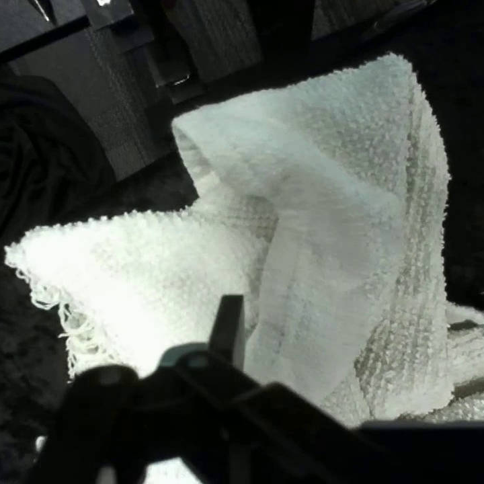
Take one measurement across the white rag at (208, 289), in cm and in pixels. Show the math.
Real size: about 19.3 cm
Endpoints: (65, 329), (442, 225)
Apparent size = sqrt((442 - 65)^2 + (329 - 225)^2) = 391 px
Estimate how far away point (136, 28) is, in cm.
22.1
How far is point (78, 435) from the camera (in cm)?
8.9
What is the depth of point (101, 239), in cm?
21.7
